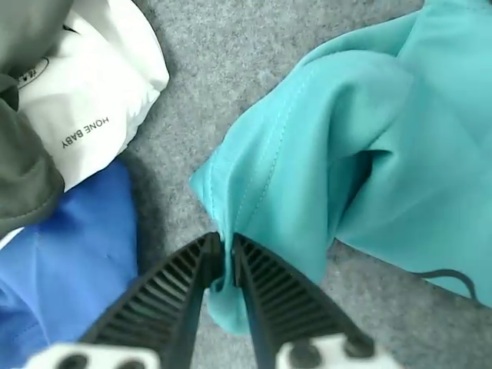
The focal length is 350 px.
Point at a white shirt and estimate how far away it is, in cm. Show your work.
Pixel: (100, 85)
Endpoints: (46, 58), (139, 125)
Size in the image = √((139 - 46)² + (125 - 58)²) = 115 px
Real size ≈ 5.6 cm
Depth = focal length · real size / size in the image = 350 · 5.6 / 115 = 17.0 cm
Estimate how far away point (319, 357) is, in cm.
7.2
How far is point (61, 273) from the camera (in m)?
0.163
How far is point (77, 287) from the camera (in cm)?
16.3
